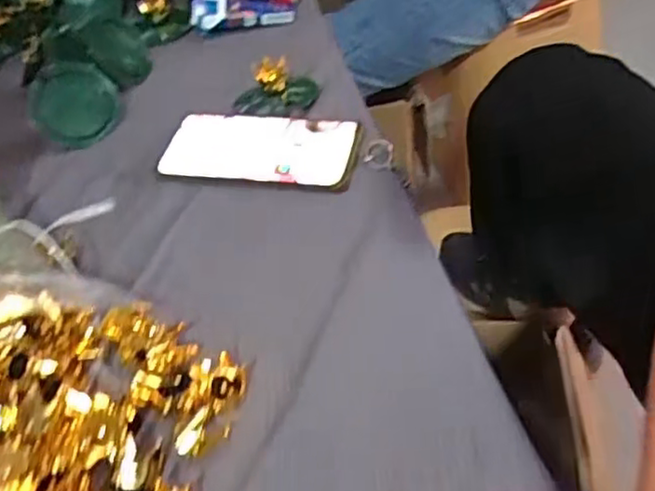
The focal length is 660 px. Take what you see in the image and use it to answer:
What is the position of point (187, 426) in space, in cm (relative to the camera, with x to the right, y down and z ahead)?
(-7.7, 9.8, 37.0)

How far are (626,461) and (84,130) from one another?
698 millimetres

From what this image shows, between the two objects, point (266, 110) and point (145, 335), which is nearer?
point (145, 335)

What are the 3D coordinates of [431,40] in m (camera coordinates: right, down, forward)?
(0.159, -0.314, 0.990)

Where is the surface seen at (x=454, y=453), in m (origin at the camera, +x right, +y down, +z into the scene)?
(0.066, 0.107, 0.356)

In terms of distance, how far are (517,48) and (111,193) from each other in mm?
876

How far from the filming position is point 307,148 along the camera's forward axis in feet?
1.76

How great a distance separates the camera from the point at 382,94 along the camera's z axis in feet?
3.50

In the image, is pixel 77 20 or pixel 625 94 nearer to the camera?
pixel 625 94

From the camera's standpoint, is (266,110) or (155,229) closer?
(155,229)

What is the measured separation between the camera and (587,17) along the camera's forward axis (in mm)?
1170

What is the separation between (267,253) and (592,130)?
0.28m

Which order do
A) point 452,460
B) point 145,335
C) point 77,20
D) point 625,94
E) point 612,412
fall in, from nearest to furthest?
point 452,460
point 145,335
point 625,94
point 77,20
point 612,412

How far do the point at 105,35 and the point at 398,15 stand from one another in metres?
0.50

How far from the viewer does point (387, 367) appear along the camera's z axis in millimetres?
398

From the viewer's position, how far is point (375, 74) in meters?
0.99

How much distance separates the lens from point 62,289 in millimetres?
420

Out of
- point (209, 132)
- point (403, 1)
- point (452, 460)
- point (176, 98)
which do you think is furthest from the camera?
point (403, 1)

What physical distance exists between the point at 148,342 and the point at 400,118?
78.8 centimetres

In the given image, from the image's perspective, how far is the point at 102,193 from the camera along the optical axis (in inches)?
21.24

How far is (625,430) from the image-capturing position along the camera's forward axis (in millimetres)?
799

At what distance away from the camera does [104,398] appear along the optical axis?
0.38 m

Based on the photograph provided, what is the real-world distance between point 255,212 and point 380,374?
0.16 meters
